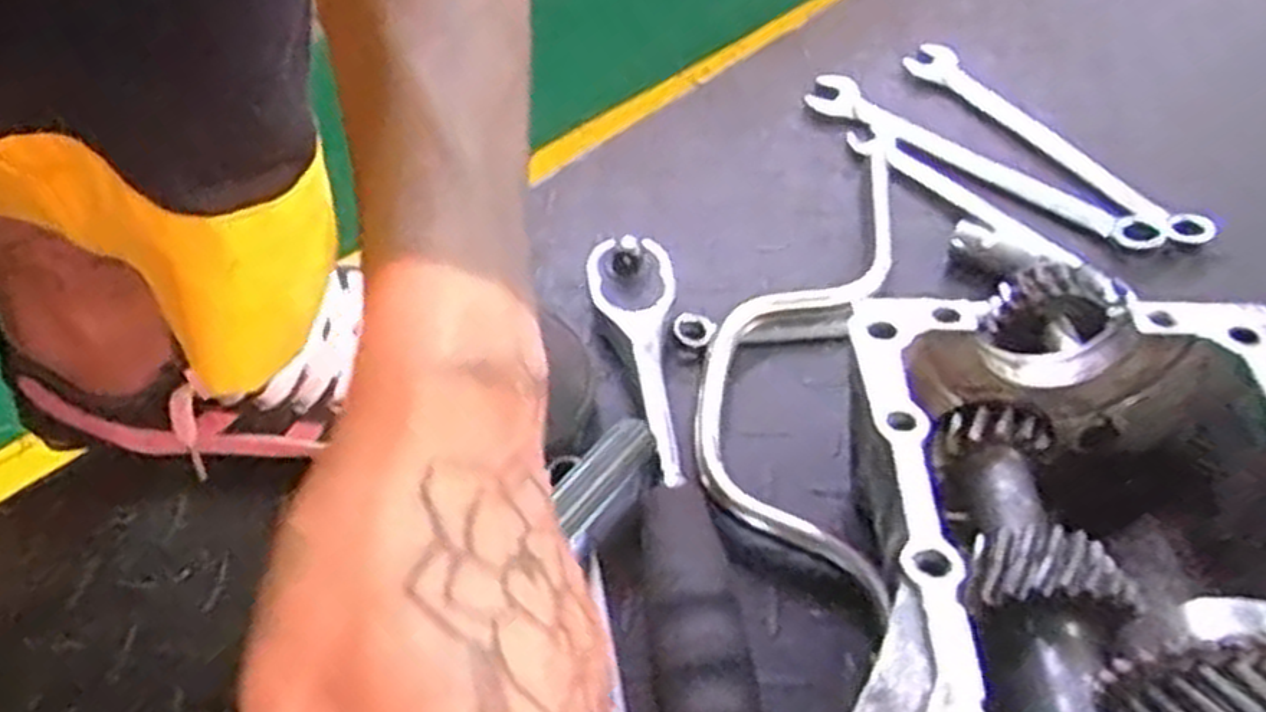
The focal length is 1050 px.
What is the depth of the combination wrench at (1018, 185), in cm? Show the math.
Edges: (812, 86), (1164, 240)
Actual span across the line of sight ≈ 20.4 cm
Span in the image = √((1164 − 812)² + (240 − 86)²) = 384 px
Distance = focal length × actual span / span in the image = 1050 × 20.4 / 384 = 55.8 cm
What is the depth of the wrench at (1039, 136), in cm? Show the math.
Edges: (914, 50), (1206, 243)
Actual span across the line of sight ≈ 19.0 cm
Span in the image = √((1206 − 914)² + (243 − 50)²) = 350 px
Distance = focal length × actual span / span in the image = 1050 × 19.0 / 350 = 57.0 cm
